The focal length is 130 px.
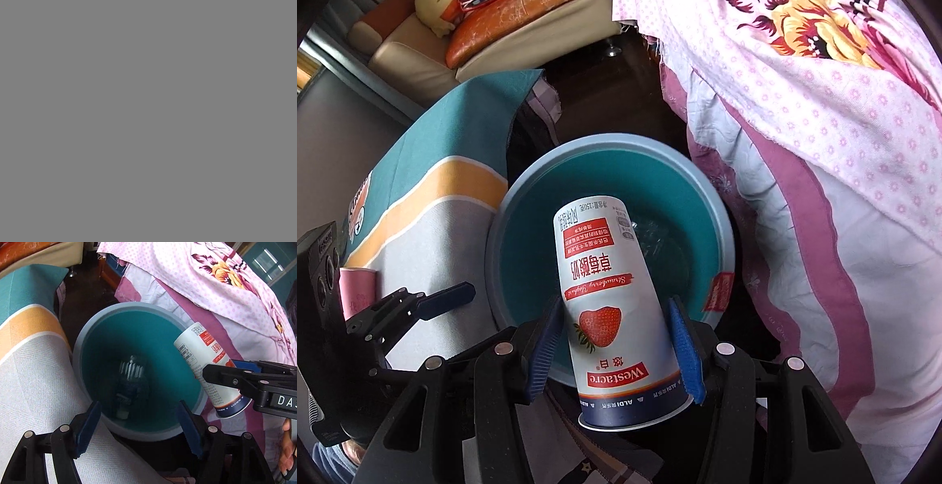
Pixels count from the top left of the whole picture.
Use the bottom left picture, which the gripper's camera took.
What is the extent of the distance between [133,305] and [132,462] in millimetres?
235

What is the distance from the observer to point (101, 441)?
0.307ft

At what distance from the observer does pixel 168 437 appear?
0.166 meters

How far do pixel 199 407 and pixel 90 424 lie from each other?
179 mm

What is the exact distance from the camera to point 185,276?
23.8 centimetres

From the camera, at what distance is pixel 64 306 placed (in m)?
0.664

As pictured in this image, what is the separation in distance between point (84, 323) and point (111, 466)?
755 millimetres

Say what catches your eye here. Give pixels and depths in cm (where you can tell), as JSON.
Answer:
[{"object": "plastic bottle", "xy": [129, 383]}, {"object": "teal bin", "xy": [89, 332], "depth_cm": 17.9}]

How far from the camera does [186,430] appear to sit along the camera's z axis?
88 millimetres

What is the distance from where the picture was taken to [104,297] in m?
0.764

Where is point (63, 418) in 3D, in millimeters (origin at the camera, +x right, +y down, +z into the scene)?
(-70, 46, 85)

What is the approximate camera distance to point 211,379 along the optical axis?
12.0cm

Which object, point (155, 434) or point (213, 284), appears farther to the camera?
point (213, 284)

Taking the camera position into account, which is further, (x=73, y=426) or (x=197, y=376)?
(x=197, y=376)

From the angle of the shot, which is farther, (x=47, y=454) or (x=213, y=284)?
(x=213, y=284)

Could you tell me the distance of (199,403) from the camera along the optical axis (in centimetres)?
20.9

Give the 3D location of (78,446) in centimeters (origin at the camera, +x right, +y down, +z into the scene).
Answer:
(-4.1, 4.9, 5.9)
